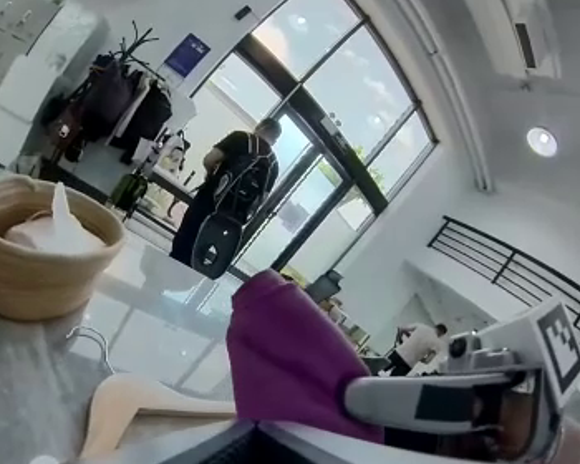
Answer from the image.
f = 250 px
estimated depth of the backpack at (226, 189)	163.0 centimetres
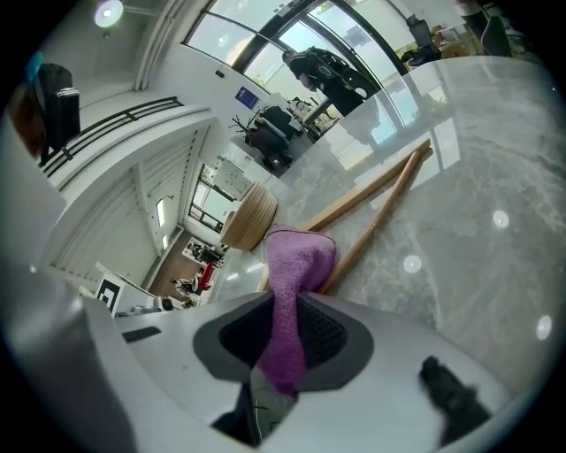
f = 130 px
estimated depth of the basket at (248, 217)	32.0 centimetres
